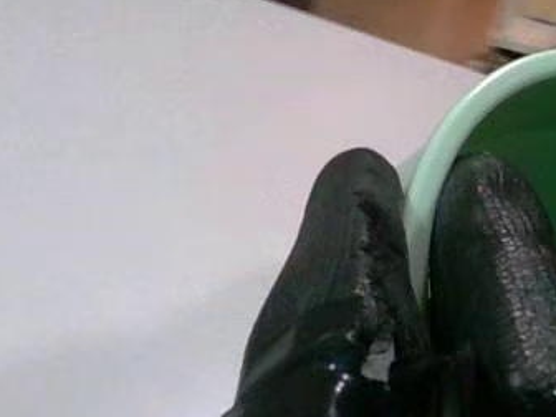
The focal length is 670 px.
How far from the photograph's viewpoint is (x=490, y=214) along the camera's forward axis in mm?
72

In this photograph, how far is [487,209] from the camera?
7.3 cm

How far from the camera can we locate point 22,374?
28.5cm

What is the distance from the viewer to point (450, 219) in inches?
3.02

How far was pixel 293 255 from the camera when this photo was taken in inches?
2.90

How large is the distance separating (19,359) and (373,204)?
0.251 m

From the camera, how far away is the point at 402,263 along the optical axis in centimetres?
6.9

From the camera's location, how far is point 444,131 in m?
0.086

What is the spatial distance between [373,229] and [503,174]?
20mm

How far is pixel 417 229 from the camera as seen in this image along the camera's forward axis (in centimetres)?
8.2

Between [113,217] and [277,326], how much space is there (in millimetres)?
311

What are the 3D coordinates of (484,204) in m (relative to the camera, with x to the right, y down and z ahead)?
(0.023, 0.000, 0.074)

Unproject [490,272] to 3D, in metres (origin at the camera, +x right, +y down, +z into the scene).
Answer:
(0.021, 0.006, 0.066)

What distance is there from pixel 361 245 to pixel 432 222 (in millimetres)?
18

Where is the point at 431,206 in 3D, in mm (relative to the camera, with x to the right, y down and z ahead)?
(19, 0, 83)

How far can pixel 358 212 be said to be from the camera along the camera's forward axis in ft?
0.237
